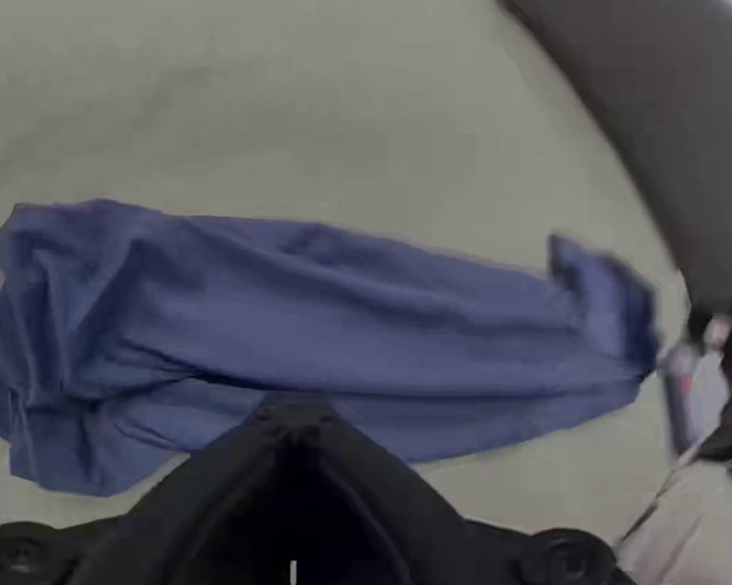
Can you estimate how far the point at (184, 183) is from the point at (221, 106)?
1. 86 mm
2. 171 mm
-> 1
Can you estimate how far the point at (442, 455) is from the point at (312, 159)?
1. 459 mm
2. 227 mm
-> 2
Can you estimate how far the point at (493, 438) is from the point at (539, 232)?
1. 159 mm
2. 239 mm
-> 2
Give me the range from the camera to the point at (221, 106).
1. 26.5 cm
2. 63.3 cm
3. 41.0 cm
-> 1
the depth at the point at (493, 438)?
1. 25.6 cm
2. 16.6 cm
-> 1
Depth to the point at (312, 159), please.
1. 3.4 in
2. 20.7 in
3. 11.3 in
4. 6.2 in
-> 3
